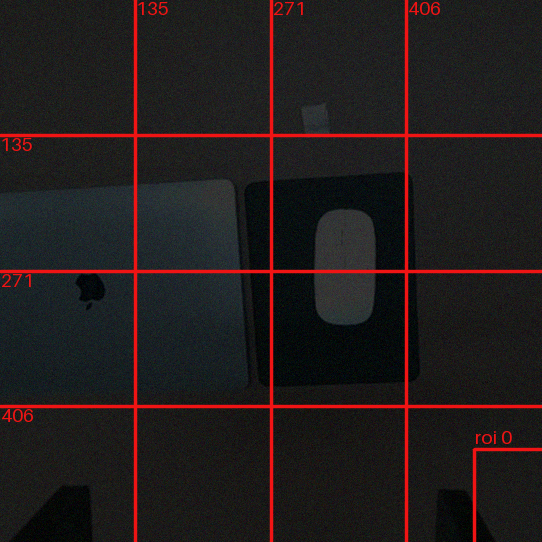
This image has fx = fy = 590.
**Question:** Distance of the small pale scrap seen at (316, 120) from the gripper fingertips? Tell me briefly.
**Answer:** 0.447 m, roughly.

